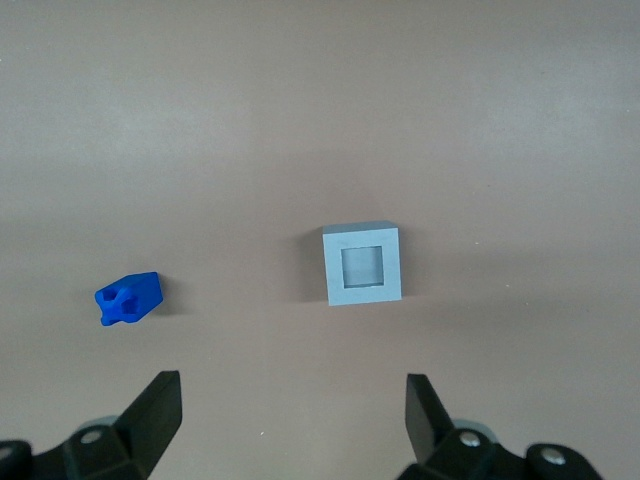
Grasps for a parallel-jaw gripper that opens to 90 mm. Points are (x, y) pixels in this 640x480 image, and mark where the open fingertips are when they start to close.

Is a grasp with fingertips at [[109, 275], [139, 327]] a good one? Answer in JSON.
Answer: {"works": true}

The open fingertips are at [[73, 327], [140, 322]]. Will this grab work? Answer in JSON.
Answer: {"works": false, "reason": "finger_hits_object"}

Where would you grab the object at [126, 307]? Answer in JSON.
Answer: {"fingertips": [[102, 278], [147, 324]]}

